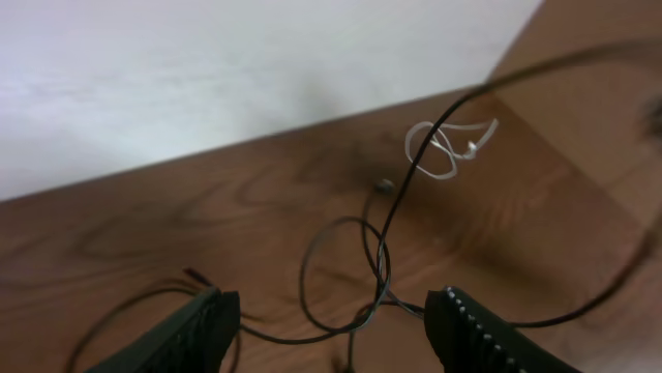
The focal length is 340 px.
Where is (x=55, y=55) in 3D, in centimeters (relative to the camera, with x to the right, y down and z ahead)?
(-27.0, -12.7, 32.3)

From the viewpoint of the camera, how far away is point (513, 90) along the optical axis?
90.8cm

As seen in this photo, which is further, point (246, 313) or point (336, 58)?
point (336, 58)

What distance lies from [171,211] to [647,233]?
97.8 cm

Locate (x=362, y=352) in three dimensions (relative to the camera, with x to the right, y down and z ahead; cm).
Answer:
(3.6, 20.8, 41.9)

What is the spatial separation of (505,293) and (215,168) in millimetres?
502

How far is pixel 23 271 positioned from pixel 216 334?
424 mm

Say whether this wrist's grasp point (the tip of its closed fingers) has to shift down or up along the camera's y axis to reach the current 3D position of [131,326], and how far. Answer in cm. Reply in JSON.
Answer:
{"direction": "down", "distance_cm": 12.0}

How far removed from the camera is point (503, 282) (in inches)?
21.63

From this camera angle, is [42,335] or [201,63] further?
[201,63]

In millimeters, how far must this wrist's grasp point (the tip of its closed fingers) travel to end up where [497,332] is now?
43

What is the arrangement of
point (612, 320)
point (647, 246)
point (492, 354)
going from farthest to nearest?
1. point (647, 246)
2. point (612, 320)
3. point (492, 354)

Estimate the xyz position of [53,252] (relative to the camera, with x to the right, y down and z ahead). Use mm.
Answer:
(-326, 76, 387)

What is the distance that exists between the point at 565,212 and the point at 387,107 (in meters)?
0.443

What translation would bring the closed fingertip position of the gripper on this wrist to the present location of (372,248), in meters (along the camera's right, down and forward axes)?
(0.061, 0.060, 0.422)

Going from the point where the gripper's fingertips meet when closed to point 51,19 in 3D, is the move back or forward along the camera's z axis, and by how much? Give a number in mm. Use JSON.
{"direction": "forward", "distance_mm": 205}

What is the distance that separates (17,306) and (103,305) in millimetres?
78

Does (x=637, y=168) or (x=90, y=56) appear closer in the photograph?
(x=90, y=56)

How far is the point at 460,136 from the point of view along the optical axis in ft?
2.540

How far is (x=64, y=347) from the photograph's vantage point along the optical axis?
1.109 ft

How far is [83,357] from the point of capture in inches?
13.27

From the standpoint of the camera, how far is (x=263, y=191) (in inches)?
20.64

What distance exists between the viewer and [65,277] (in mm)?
375

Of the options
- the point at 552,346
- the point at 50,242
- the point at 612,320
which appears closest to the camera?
the point at 50,242

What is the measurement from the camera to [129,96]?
39.7cm

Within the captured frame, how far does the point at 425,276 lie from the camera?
20.24 inches

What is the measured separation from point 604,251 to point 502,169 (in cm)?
25.2
